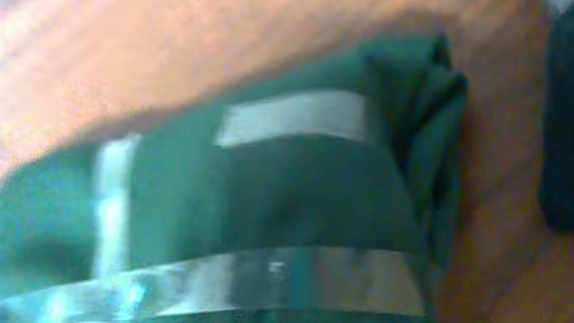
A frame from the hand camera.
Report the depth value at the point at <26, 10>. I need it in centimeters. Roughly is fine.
24 centimeters
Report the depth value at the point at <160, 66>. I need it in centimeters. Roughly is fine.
19 centimeters
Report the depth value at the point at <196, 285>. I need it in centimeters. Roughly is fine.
10 centimeters
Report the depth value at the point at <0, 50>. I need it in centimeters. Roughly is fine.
25 centimeters
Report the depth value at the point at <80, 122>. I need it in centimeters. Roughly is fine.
21 centimeters
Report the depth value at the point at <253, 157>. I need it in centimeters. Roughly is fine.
11 centimeters
